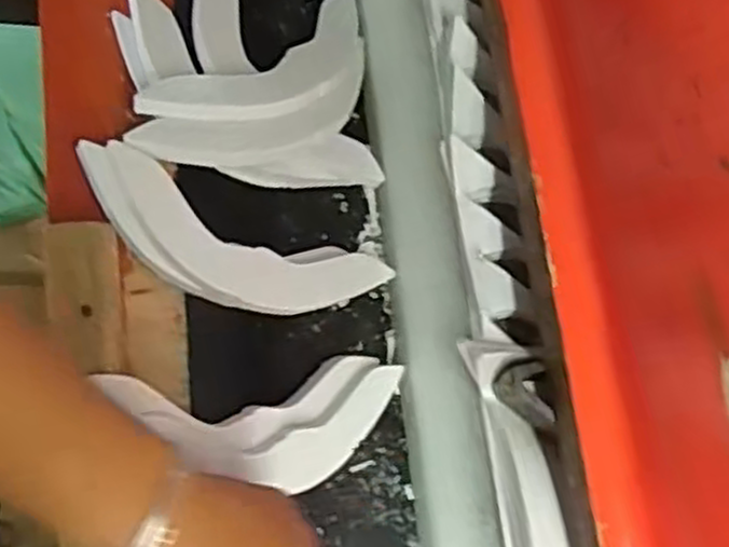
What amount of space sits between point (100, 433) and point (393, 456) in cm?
24.0

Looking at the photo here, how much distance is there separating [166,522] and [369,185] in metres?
0.30

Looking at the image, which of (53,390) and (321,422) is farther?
(321,422)

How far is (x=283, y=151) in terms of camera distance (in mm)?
518

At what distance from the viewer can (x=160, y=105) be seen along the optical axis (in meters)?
0.49

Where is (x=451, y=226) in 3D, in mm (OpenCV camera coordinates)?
(54, -30, 545)

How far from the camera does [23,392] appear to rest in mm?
323

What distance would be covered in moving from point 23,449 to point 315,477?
204mm

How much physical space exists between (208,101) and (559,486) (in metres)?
0.30

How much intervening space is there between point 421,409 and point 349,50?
0.778 feet

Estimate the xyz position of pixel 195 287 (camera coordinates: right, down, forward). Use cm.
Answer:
(-10.2, 0.9, 50.1)

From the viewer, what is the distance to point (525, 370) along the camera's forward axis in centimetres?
50.2

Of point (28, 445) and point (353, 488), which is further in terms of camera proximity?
point (353, 488)

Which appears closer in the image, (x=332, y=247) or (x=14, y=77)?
(x=332, y=247)

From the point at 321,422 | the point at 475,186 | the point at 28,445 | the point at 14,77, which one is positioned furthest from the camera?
the point at 14,77

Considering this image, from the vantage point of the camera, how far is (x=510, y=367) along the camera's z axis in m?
0.50

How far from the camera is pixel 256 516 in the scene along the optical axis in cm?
35.1

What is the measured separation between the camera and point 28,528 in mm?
1210

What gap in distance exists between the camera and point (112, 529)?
1.066ft

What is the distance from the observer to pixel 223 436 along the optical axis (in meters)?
0.46

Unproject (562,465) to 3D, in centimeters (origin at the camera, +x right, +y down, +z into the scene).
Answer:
(11.1, 10.9, 49.1)

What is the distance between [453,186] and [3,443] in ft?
1.06

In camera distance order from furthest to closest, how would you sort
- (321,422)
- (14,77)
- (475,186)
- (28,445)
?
(14,77) > (475,186) > (321,422) > (28,445)
